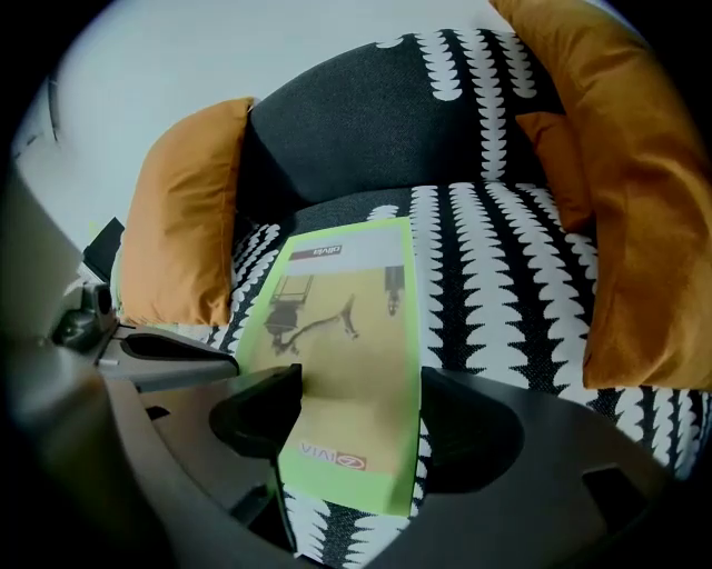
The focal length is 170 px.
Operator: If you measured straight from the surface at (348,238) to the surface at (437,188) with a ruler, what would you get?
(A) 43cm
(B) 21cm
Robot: B
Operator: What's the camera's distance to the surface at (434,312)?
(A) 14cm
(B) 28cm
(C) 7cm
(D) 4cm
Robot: A
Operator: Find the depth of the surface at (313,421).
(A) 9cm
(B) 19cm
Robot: A
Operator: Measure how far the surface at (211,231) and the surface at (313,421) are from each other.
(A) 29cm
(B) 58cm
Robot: A
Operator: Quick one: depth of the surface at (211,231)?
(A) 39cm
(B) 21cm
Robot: B
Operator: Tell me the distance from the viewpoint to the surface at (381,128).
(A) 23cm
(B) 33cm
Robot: A
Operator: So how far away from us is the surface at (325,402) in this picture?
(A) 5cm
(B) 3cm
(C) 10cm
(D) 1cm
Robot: C
